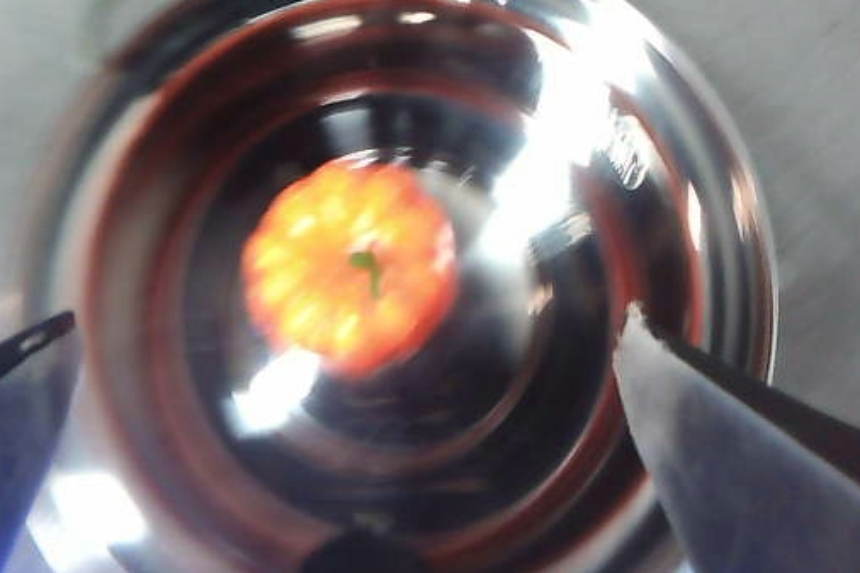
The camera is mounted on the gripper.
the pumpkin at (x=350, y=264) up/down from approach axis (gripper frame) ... 5.0 centimetres down
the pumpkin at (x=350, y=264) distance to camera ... 26.7 centimetres
